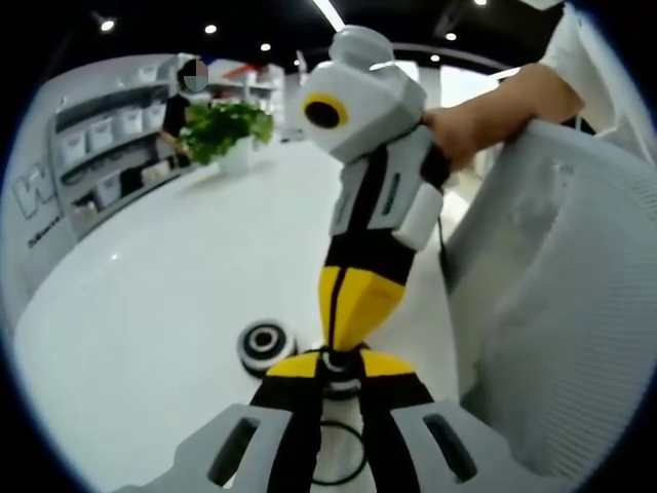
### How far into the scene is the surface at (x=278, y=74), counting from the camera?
325.1cm.

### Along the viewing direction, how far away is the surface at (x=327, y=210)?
35.3cm.

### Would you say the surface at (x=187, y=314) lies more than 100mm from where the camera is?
Yes.

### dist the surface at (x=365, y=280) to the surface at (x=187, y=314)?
18.5cm.

